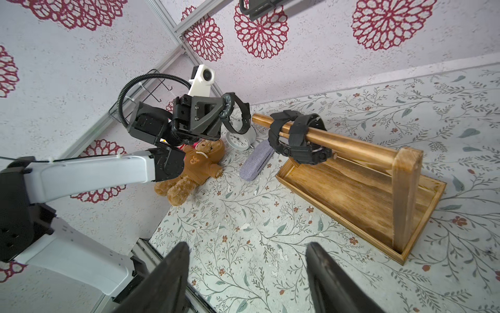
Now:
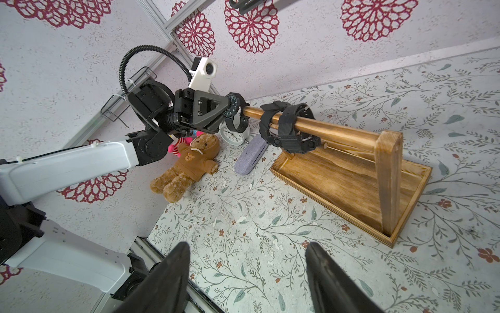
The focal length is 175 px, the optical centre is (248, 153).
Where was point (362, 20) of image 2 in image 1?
[373, 29]
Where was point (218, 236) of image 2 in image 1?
[221, 242]
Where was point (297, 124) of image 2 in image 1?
[308, 134]
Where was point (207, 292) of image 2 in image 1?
[209, 300]
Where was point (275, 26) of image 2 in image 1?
[284, 33]
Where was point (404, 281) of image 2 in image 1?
[416, 301]
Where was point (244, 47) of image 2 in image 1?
[253, 52]
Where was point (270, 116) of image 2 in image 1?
[280, 125]
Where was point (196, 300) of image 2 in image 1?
[197, 307]
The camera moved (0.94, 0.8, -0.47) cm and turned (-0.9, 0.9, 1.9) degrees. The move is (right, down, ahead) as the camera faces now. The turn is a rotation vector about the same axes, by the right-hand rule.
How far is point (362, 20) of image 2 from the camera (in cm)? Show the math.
In image 1: (373, 29)
Lens distortion: small, but non-square pixels can throw off triangulation
Estimated depth ≈ 49.2 cm
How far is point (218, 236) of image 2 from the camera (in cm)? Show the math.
In image 1: (221, 242)
Lens distortion: small, but non-square pixels can throw off triangulation
Estimated depth ≈ 50.6 cm
